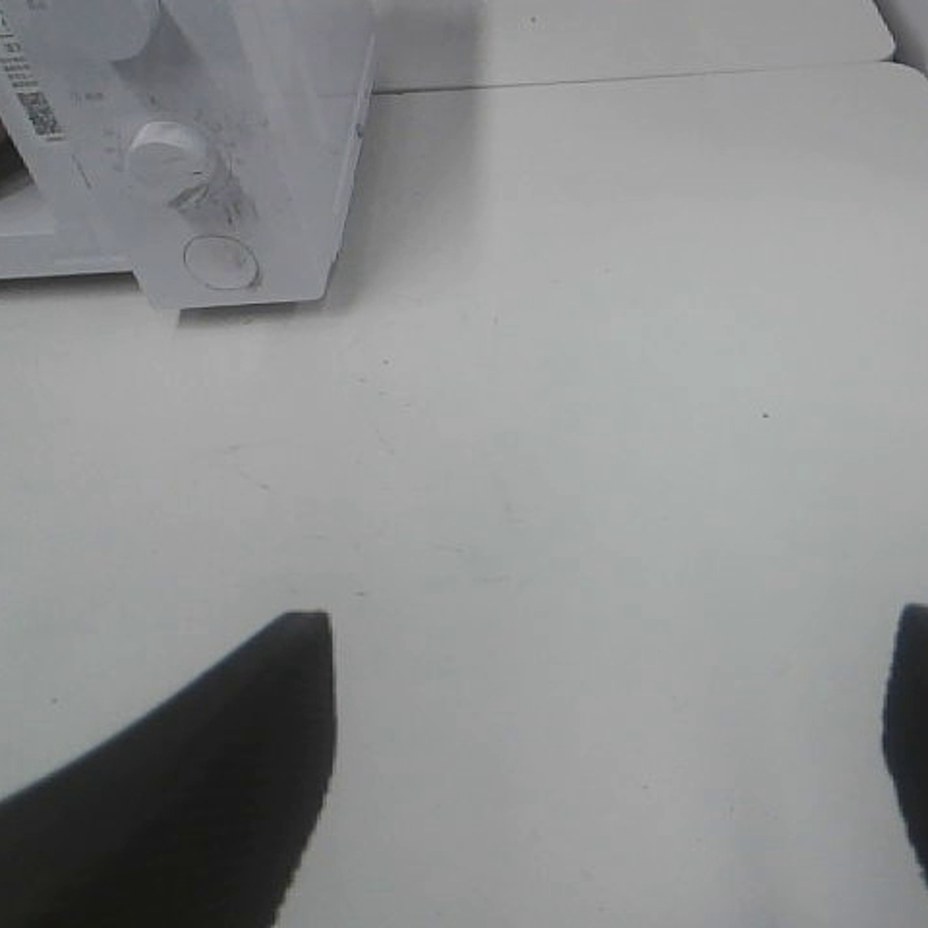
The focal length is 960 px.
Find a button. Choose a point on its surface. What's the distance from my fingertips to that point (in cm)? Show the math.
Where the fingertips would meet: pixel (612, 677), depth ≈ 12.0 cm
Button: pixel (221, 261), depth ≈ 49.8 cm
Forward = object depth - fingertip depth = 49.8 - 12.0 = 37.8 cm
Right of the fingertips ≈ -20.0 cm
Down from the fingertips ≈ -11.6 cm
Total distance = √(forward² + right² + down²) = √(37.8² + (-20.0)² + (-11.6)²) = 44.3 cm
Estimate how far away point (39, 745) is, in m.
0.377
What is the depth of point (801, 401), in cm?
48.3
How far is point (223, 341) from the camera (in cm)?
52.8
